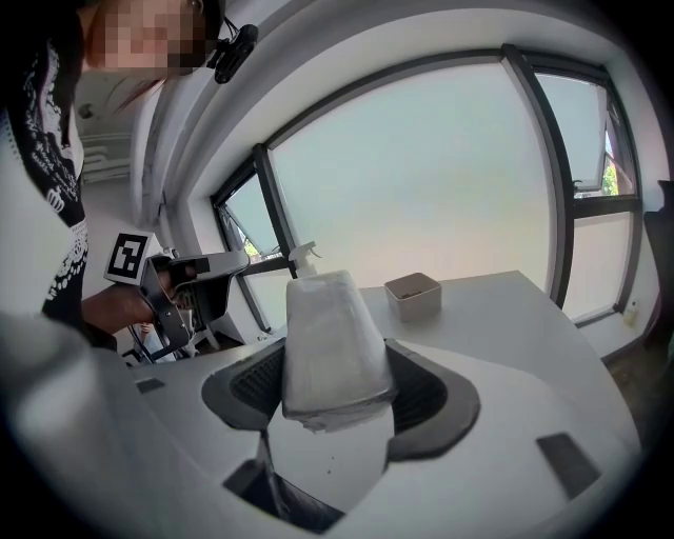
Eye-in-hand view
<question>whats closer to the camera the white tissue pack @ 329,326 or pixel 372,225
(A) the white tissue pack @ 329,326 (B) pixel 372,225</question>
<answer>A</answer>
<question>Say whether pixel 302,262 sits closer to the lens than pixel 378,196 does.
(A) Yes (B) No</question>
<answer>A</answer>
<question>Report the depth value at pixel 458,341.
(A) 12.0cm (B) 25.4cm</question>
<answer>B</answer>
